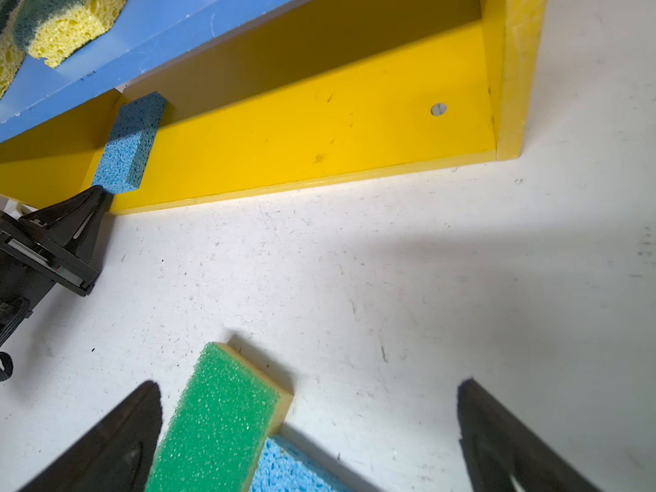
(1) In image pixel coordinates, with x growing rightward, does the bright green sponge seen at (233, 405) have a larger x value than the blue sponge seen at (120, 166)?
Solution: Yes.
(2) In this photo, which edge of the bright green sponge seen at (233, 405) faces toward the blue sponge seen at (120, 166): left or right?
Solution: Left.
